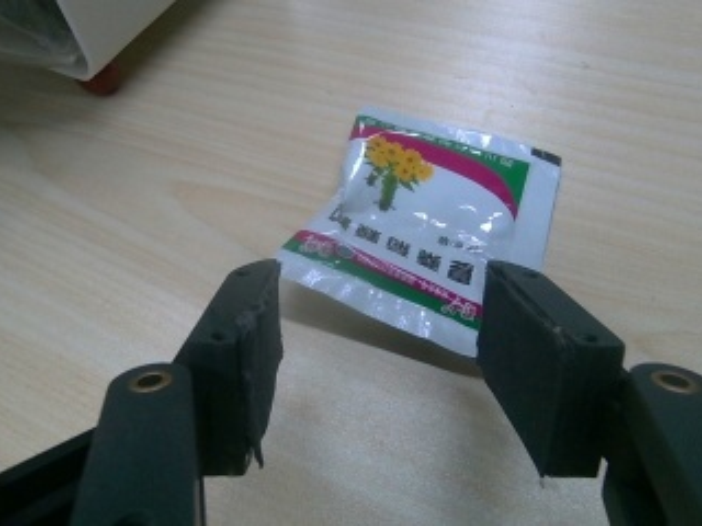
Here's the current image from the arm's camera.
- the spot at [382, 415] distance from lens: 11.5 cm
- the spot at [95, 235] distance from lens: 14.9 cm
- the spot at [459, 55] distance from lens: 19.7 cm
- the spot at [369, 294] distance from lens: 12.1 cm
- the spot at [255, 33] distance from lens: 21.2 cm
